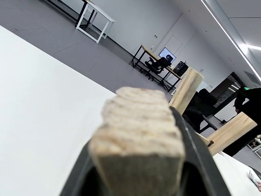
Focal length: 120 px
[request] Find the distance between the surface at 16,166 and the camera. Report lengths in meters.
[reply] 0.179 meters.
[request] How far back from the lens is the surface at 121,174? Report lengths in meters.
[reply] 0.055 meters.
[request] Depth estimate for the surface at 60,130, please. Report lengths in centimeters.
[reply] 26.0 centimeters.
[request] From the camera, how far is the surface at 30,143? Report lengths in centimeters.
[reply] 21.0 centimeters.
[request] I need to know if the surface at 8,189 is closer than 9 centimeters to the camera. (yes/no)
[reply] No.
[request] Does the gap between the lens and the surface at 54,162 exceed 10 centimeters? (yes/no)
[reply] Yes.
